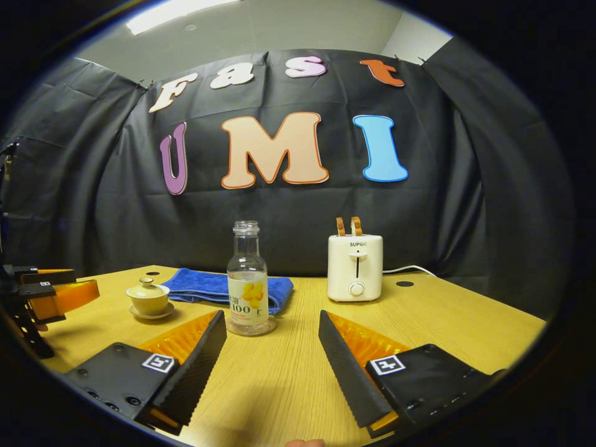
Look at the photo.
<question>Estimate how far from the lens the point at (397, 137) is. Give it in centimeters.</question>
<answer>The depth is 57.0 cm.</answer>
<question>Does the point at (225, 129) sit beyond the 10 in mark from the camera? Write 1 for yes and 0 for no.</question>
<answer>1</answer>
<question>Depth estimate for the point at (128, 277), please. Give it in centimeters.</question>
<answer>It's roughly 47.0 cm from the lens.</answer>
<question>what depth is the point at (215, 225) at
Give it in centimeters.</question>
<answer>About 65.3 cm from the camera.</answer>
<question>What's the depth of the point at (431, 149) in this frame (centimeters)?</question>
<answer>Roughly 55.2 cm from the viewpoint.</answer>
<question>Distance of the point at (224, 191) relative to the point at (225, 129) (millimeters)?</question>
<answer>~277 mm</answer>
